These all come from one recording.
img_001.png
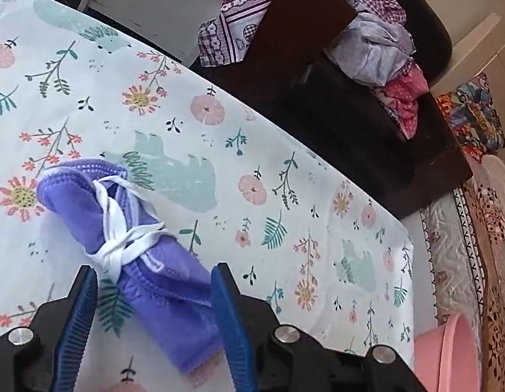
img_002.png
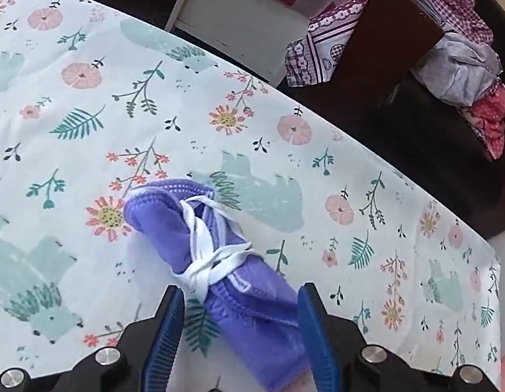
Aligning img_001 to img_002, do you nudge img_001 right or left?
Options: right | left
right
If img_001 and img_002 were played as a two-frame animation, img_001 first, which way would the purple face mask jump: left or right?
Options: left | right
right
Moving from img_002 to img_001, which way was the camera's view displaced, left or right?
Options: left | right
right
